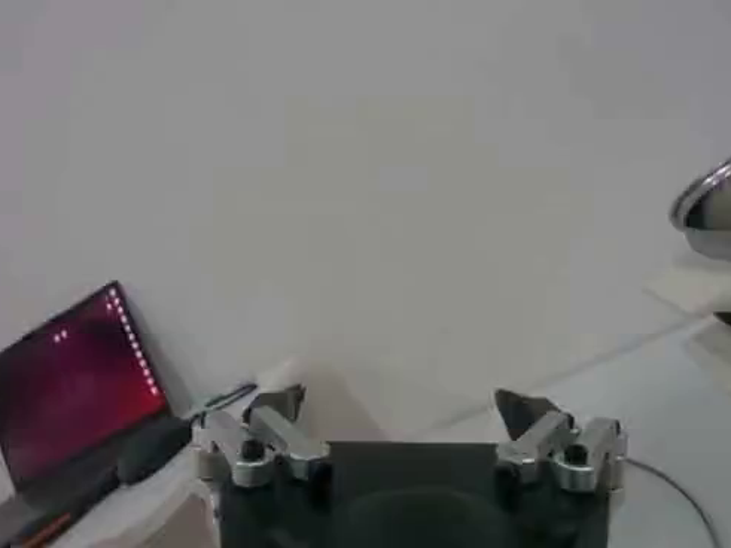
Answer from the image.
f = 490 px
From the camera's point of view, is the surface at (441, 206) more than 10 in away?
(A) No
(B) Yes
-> B
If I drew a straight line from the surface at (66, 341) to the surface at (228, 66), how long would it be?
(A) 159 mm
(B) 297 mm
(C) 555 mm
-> C
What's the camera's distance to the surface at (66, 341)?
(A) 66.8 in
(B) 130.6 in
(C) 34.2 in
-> C
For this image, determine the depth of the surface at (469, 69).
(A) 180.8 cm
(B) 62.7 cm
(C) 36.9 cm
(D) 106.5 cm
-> B
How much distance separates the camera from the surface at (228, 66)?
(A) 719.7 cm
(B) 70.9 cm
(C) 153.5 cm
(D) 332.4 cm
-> B
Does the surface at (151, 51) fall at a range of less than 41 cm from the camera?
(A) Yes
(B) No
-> B
